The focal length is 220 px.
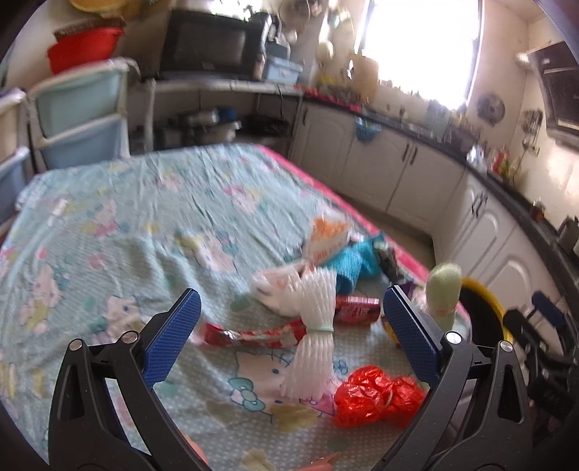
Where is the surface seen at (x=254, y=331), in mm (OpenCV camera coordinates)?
(-39, 113, 229)

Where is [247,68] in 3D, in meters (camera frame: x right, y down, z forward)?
(-0.162, -0.641, 0.701)

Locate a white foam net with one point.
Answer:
[312,326]

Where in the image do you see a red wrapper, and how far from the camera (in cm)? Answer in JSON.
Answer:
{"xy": [253, 335], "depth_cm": 21.1}

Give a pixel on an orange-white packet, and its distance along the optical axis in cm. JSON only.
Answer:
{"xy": [327, 239], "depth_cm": 31.2}

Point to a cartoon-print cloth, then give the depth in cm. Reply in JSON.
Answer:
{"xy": [108, 224], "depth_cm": 29.8}

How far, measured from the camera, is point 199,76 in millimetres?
620

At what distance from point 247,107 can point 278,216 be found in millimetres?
1452

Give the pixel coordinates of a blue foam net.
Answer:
(349, 266)

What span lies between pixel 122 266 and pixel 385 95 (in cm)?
215.1

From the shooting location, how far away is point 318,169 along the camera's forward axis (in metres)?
1.67

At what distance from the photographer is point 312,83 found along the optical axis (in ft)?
5.44

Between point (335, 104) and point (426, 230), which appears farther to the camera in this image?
point (426, 230)

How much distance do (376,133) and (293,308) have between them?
4.750 ft

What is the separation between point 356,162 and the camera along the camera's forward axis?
150.5cm

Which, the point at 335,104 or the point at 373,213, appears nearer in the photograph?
the point at 335,104

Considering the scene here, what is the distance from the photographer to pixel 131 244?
0.916ft

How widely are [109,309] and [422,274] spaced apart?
0.52 m

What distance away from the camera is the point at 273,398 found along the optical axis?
17.3 cm

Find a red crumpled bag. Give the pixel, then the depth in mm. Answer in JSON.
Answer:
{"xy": [376, 394], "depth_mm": 147}

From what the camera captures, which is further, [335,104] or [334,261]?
[335,104]

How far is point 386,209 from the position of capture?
5.167 feet

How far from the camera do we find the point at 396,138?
1288 mm
